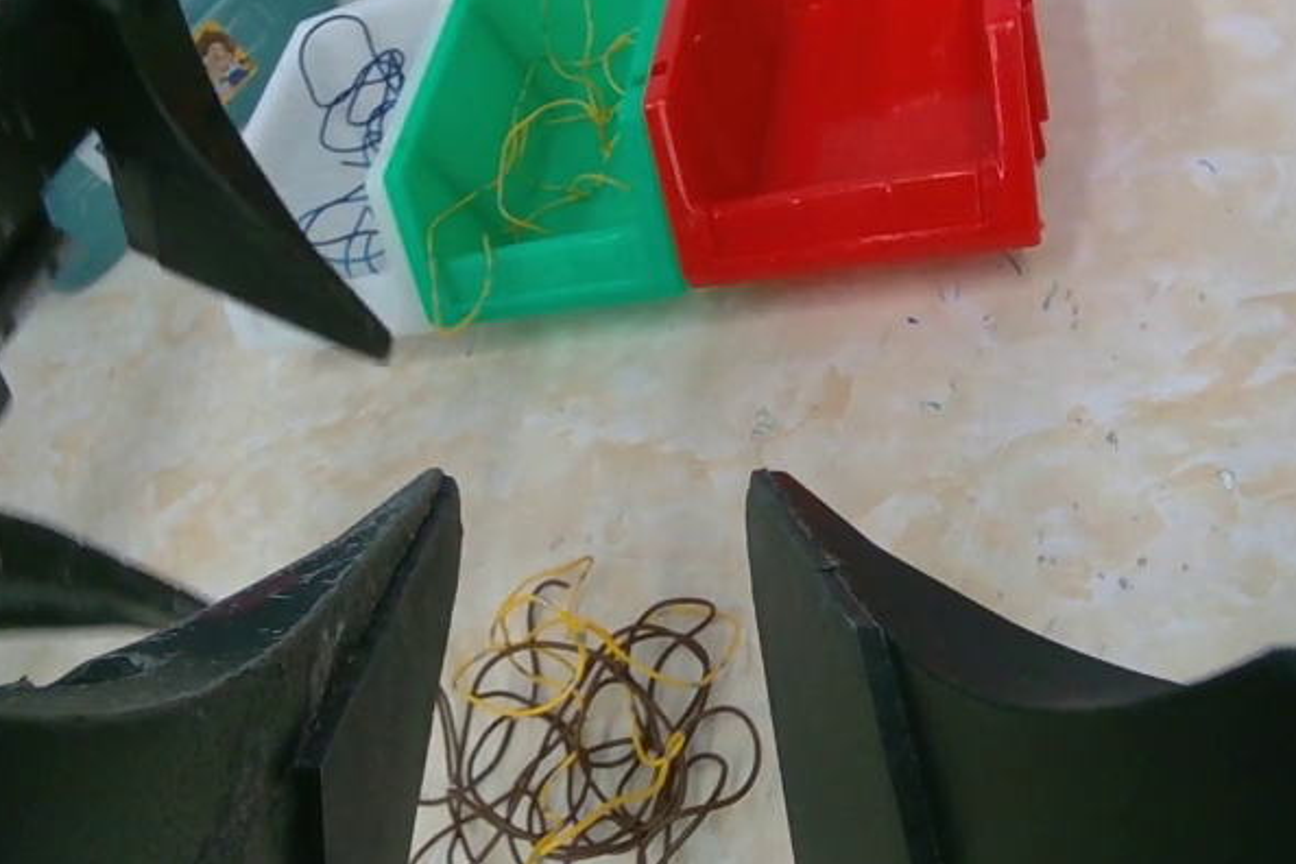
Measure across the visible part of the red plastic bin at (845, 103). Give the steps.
Real size ~ 12.5 cm
Opposite edges: (652, 62), (1038, 39)
Apparent size = sqrt((1038 - 652)**2 + (62 - 39)**2) = 387 px
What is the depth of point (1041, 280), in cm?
30.8
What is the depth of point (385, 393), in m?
0.44
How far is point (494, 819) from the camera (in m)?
0.30
